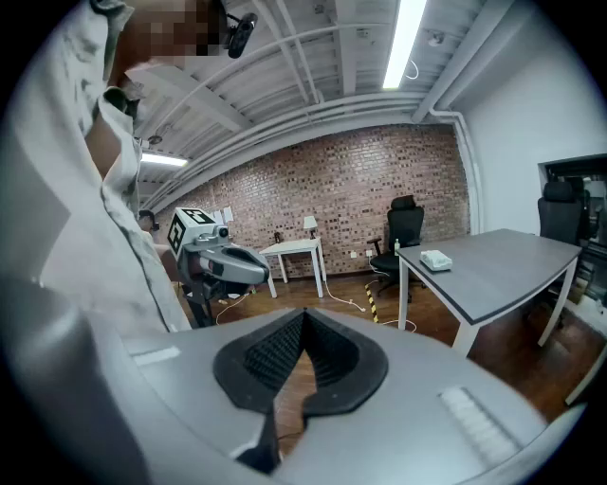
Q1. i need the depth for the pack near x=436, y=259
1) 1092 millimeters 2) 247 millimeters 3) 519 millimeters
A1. 3

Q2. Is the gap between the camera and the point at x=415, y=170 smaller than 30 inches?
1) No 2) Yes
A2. 1

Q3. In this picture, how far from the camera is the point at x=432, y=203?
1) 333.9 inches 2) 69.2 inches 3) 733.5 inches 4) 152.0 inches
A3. 2

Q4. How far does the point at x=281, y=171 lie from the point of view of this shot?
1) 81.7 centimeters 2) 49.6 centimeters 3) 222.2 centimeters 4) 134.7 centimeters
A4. 3

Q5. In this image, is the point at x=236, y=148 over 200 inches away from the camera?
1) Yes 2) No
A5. 2

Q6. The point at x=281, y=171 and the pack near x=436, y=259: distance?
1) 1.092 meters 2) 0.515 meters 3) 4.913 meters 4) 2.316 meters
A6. 4

